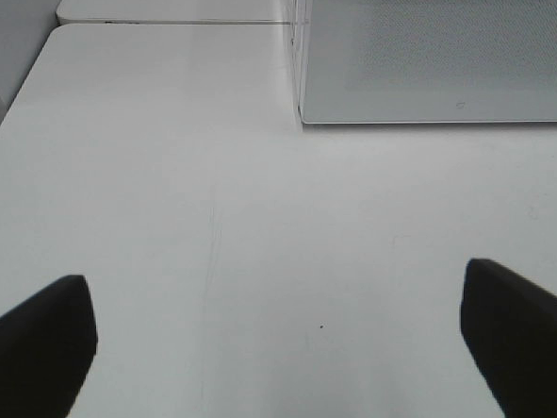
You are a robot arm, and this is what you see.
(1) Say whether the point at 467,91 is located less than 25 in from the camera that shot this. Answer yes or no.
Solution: yes
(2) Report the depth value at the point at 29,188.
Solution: Its depth is about 19.0 in.
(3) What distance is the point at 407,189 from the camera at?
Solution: Depth: 19.3 in.
